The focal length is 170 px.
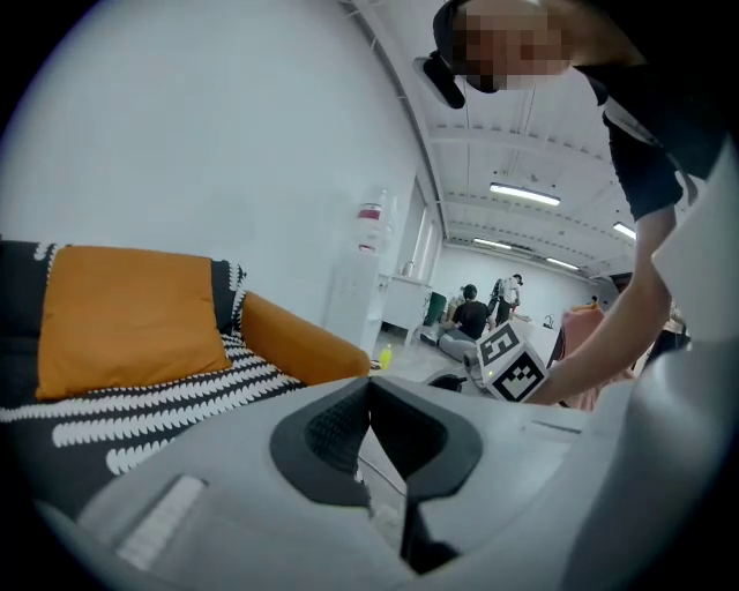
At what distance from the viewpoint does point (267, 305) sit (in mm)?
579

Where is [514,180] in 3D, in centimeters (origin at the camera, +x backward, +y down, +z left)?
(-222.2, -200.3, -257.5)

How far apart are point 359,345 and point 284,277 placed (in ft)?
2.02

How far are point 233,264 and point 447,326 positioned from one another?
2416mm

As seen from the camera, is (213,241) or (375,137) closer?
(213,241)

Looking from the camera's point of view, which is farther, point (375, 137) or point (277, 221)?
point (375, 137)

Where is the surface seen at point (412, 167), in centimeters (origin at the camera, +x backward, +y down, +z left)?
(-213.4, -179.5, -62.2)

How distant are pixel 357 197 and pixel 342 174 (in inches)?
9.30

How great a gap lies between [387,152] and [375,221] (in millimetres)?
1030

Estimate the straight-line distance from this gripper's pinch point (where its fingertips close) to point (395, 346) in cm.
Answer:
196.1

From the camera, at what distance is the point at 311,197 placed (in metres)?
0.89

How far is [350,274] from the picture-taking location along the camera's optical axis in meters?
1.11

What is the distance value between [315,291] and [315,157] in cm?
82.3

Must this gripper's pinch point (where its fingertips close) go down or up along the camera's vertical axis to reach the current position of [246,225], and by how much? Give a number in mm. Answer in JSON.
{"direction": "up", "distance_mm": 346}

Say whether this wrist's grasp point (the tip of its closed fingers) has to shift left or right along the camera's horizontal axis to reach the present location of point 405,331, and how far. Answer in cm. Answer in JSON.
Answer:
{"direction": "right", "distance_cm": 50.1}

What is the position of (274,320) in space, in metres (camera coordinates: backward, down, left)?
(-0.515, 0.087, 0.305)

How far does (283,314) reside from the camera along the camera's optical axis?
1.747ft

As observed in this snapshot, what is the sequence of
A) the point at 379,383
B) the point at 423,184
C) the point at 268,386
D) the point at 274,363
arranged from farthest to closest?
the point at 423,184
the point at 274,363
the point at 268,386
the point at 379,383

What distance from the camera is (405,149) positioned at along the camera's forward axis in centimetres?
179.6

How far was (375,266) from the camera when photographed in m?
1.05

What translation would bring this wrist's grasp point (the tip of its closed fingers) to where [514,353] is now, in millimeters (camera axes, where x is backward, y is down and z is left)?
(-50, 16, -159)

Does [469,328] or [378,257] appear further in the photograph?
[469,328]

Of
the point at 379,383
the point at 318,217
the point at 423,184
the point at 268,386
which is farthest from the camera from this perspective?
the point at 423,184

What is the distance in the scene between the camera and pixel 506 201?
3.00m

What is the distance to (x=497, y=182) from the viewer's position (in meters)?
2.30

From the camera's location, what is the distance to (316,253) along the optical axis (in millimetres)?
1049

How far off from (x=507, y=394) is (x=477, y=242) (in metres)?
5.85
